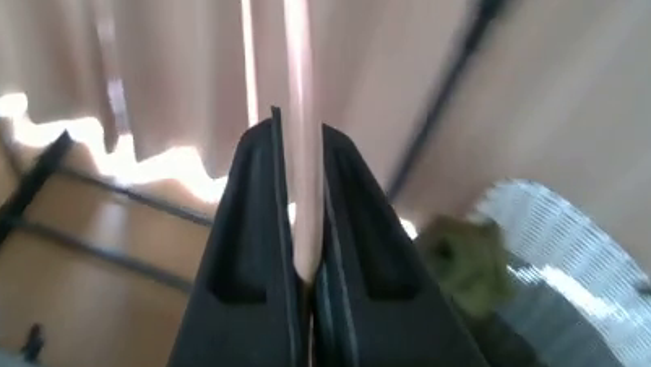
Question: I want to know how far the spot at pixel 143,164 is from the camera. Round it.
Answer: 116 centimeters

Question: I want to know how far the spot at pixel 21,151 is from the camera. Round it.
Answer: 111 centimeters

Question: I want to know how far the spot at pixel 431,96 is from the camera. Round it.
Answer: 97 centimeters

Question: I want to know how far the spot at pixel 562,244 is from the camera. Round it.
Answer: 86 centimeters

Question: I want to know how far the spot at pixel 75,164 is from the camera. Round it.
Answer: 113 centimeters

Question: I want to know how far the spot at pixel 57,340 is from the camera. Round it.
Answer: 95 centimeters

